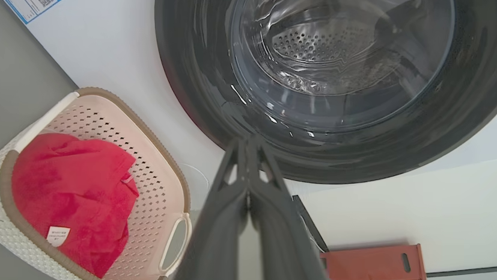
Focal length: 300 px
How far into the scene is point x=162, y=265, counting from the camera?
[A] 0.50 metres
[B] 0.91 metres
A
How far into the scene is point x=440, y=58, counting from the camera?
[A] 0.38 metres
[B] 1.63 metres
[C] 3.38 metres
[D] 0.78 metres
A
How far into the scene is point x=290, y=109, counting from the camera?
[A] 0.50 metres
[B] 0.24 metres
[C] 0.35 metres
A
